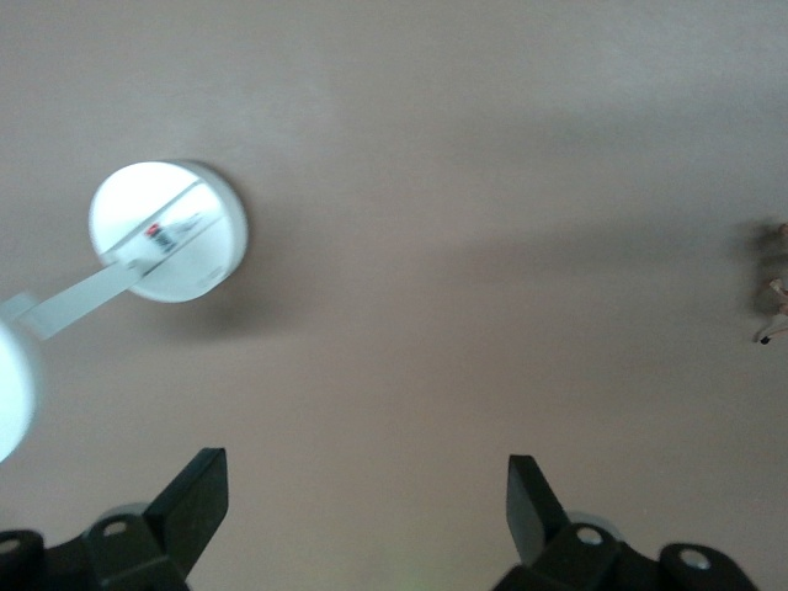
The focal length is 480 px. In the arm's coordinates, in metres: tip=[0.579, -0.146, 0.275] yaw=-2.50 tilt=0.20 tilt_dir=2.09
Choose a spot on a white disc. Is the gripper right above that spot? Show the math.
White disc: pixel (168, 221)
Going straight down, the gripper lands at: (393, 282)
Error right in the image ≈ -0.185 m
Error up in the image ≈ 0.063 m
Image right, in the arm's axes = (cos(yaw), sin(yaw)) = (cos(-2.50), sin(-2.50)) = (-0.801, -0.598)
Image up, in the arm's axes = (-sin(yaw), cos(yaw)) = (0.598, -0.801)
Move = error right × image right + error up × image up = -0.185 × (-0.801, -0.598) + 0.063 × (0.598, -0.801) = (0.186, 0.060) m
Goal = tip + move = (0.579, -0.146) + (0.186, 0.060) = (0.765, -0.086) m
Distance to move = √(0.186² + 0.060²) = 0.195 m
Lined up (within 0.02 m)? 0.195 ≥ 0.02, so no
